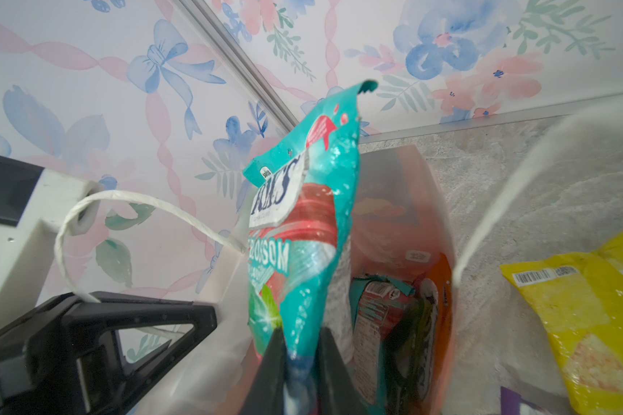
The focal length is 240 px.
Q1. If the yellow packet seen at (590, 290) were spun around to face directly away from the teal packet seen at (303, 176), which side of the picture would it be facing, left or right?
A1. right

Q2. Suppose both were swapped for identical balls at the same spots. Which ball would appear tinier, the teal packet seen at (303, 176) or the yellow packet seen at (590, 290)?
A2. the yellow packet

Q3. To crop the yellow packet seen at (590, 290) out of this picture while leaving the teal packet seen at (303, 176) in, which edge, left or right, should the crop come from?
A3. right

